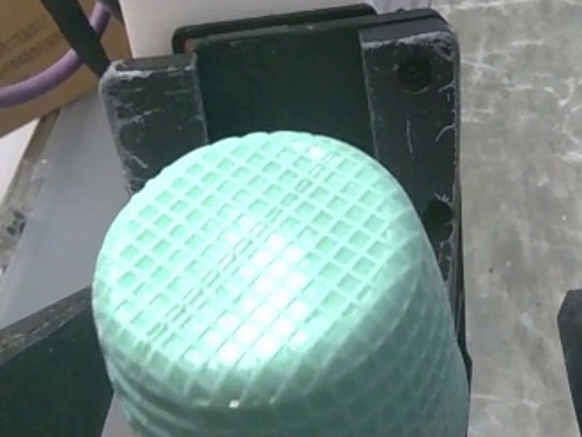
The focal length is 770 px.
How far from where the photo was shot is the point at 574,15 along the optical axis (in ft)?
1.791

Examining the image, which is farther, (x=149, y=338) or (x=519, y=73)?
(x=519, y=73)

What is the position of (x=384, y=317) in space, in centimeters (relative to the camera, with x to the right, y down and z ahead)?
(0.9, 1.0, 7.4)

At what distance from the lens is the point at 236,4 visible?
177 mm

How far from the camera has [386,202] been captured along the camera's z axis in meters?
0.080

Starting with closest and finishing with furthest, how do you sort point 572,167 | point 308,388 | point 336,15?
point 308,388
point 336,15
point 572,167

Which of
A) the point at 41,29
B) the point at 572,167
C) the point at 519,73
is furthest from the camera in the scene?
the point at 41,29

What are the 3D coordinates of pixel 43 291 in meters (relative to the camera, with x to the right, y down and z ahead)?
(-0.246, 0.072, 0.799)

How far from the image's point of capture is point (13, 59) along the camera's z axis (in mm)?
946

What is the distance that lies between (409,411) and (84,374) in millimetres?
70

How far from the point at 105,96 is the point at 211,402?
109 mm

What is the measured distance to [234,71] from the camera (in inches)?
6.91

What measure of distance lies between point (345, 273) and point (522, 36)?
543mm

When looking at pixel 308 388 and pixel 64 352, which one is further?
pixel 64 352

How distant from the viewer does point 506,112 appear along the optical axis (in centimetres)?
53.9

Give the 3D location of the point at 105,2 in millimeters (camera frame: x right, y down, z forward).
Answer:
(-58, -68, 246)

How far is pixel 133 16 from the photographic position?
0.585 feet

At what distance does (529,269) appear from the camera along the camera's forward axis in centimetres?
46.0

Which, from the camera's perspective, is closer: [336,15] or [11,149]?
[336,15]

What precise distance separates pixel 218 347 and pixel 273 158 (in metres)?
0.023

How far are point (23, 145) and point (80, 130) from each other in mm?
137

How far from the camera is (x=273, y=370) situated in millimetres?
71
